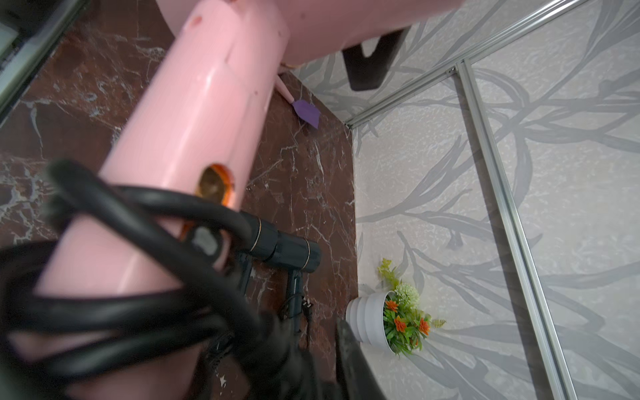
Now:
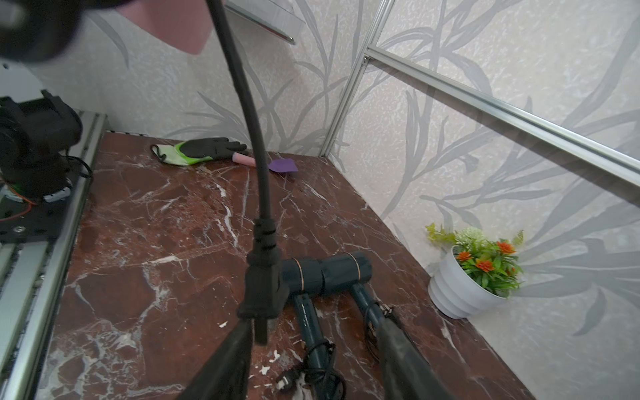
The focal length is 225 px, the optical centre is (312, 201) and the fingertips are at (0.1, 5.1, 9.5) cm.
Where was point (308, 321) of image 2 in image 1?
[240, 276]
